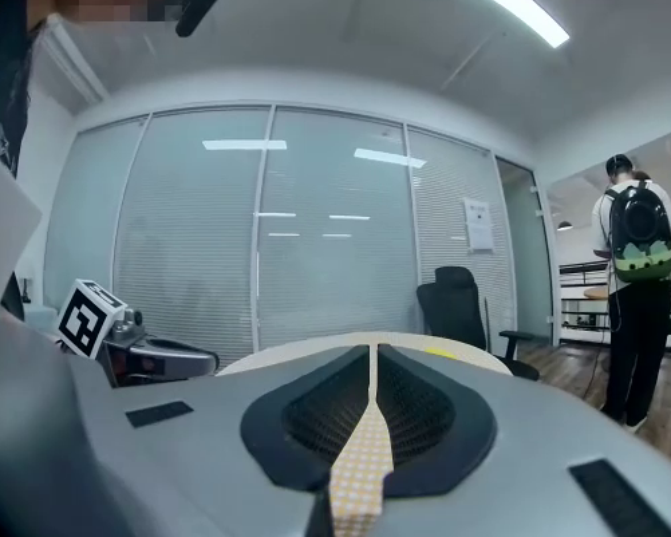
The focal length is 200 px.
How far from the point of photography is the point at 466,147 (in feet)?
5.048

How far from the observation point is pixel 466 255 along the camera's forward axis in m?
1.445

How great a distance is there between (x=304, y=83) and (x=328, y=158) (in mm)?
806

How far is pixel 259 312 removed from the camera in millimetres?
1224

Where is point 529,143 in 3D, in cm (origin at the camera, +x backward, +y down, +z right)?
(-170.3, -171.2, 264.5)

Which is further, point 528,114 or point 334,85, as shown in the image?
point 528,114

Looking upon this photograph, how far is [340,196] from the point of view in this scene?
133.2cm

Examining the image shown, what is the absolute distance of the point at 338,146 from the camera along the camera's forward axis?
4.430 ft

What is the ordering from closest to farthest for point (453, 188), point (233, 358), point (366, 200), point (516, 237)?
point (233, 358) < point (366, 200) < point (453, 188) < point (516, 237)

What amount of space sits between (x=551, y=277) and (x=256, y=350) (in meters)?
3.111

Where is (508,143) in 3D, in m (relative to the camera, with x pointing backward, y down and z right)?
(-1.636, -1.509, 2.063)

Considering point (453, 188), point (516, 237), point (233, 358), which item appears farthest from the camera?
point (516, 237)

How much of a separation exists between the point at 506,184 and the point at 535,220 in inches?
23.76

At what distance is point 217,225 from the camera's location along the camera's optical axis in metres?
1.215

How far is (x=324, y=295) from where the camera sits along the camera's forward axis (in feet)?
4.213

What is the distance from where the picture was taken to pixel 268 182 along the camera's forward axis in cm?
127.2

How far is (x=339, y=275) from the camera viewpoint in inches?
51.32

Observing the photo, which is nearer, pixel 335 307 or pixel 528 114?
pixel 335 307

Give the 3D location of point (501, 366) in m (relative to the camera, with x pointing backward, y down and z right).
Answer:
(-0.497, 0.337, 0.520)

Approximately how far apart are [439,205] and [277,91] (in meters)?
1.645

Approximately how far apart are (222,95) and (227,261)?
53.53 inches

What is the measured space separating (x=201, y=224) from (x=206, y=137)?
2.196ft

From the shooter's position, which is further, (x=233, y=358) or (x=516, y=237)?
(x=516, y=237)
